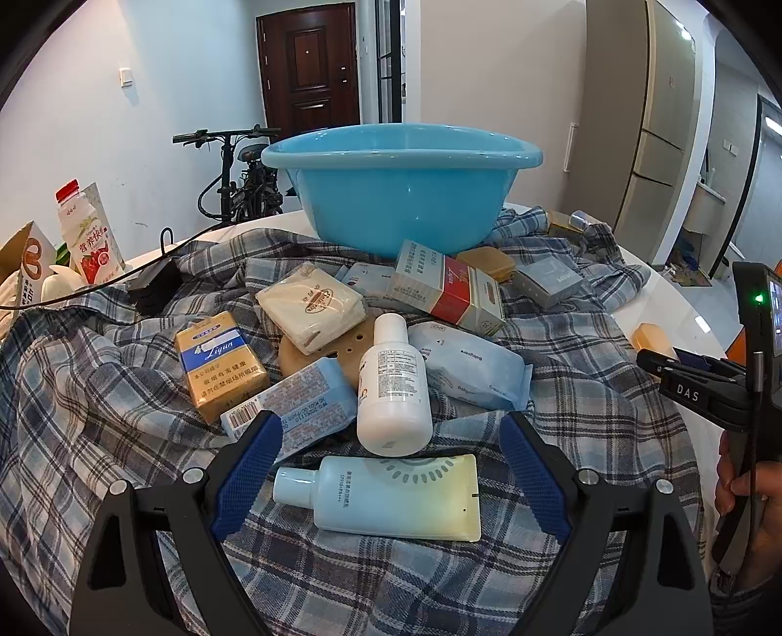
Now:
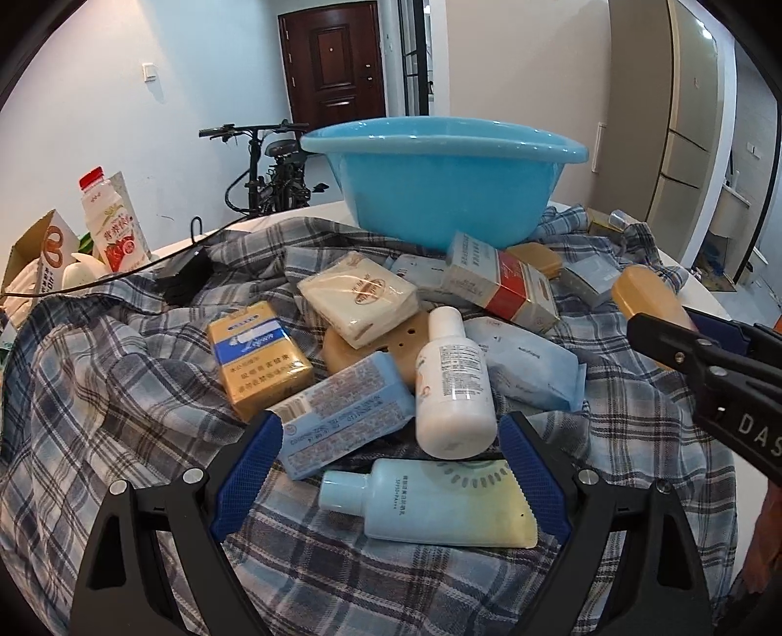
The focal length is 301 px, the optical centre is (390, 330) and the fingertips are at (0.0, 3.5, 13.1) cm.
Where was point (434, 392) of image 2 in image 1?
[370, 394]
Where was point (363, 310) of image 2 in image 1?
[312, 319]
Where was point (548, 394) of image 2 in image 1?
[490, 395]
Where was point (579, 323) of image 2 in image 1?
[530, 324]
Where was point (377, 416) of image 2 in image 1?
[322, 417]
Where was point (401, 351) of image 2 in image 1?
[349, 356]
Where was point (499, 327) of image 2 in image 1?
[443, 331]
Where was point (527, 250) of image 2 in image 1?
[478, 255]
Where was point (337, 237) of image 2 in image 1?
[296, 247]
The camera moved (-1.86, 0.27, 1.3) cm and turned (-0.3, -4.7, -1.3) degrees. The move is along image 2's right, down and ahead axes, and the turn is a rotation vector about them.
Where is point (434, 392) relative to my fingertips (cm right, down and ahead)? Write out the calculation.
In image 1: (370, 394)
Lens distortion: small
Without the rotation = (370, 394) rotated by (0.3, 4.7, 1.3) degrees = (393, 392)
Shift in x = 393 - 434 = -41 px
Pixels from centre = 393 - 390 = 3 px
Depth = (focal length * move right - pixels from centre * move ahead) / shift = (301 * (-1.86) - 3 * 1.3) / (-41) = (-559.86 - 3.9) / (-41) = -563.76 / (-41) = 13.8 cm
Right of the camera = (x - centre x) * depth / focal length = (434 - 390) * 13.8 / 301 = 2.0 cm
Down from the camera = (y - centre y) * depth / focal length = (392 - 330) * 13.8 / 301 = 2.8 cm
Offset = (right, down, depth) - fingertips = (2.0, 2.8, 13.8) - (0.0, 3.5, 13.1) = (2.0, -0.7, 0.7) cm
Between the fingers? maybe
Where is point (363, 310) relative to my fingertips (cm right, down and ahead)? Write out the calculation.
In image 1: (312, 319)
Lens distortion: too large to triangulate
Estimated depth ~ 18.2 cm
Right of the camera = (x - centre x) * depth / focal length = (363 - 390) * 18.2 / 301 = -1.6 cm
Down from the camera = (y - centre y) * depth / focal length = (310 - 330) * 18.2 / 301 = -1.2 cm
Offset = (right, down, depth) - fingertips = (-1.6, -1.2, 18.2) - (0.0, 3.5, 13.1) = (-1.6, -4.7, 5.1) cm
Between the fingers? no
